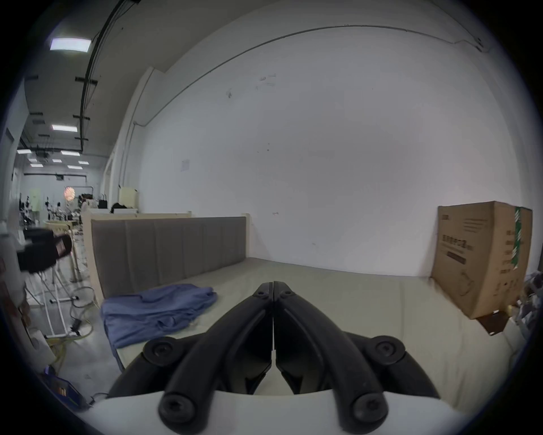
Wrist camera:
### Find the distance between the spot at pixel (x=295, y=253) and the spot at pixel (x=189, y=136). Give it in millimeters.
2057mm

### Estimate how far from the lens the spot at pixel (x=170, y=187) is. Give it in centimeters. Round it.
208cm

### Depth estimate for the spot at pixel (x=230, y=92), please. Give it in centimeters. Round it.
155cm

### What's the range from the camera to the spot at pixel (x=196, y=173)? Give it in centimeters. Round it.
177cm

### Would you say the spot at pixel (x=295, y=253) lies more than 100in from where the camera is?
no

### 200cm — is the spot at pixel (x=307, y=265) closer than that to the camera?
yes

